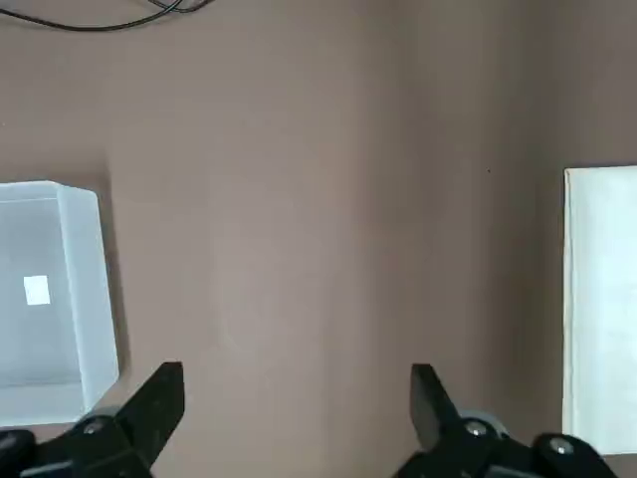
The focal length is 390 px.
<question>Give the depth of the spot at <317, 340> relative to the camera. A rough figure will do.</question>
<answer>61 centimetres</answer>
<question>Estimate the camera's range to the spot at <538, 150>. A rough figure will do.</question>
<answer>58 centimetres</answer>
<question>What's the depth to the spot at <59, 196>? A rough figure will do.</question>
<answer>49 centimetres</answer>
